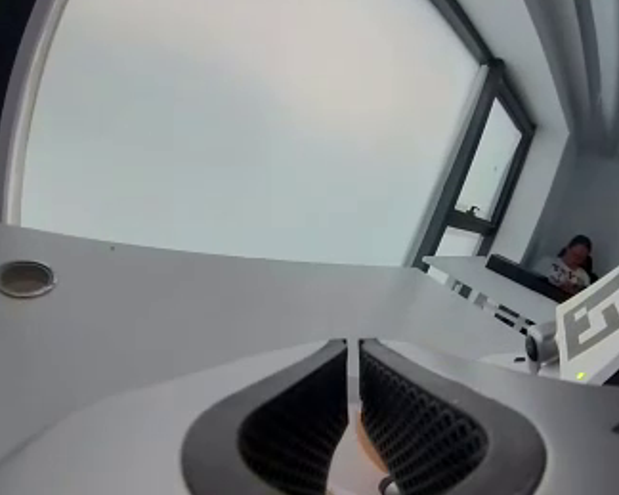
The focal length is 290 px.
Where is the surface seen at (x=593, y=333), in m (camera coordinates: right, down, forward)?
(0.146, 0.053, 0.110)

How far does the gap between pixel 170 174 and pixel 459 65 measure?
49.82 inches

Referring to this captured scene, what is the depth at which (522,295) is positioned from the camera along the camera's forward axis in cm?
91.4

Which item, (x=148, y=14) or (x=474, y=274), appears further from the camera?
(x=474, y=274)

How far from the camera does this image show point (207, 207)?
0.80m

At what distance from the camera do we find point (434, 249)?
4.545 ft

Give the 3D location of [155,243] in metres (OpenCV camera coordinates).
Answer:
(-0.419, -0.001, 0.764)

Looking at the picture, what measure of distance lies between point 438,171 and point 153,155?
1.22 meters

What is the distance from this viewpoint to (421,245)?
1.39 meters

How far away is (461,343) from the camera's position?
0.44 metres

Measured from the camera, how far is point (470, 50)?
1010mm

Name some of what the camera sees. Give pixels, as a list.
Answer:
- round cable grommet [25, 276]

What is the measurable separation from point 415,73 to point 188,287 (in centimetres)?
107.5

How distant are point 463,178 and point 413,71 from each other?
0.61 meters

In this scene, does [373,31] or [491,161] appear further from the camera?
[491,161]

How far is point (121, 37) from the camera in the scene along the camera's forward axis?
0.49m

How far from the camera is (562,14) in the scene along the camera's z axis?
69.7 cm

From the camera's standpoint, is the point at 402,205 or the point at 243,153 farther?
the point at 402,205
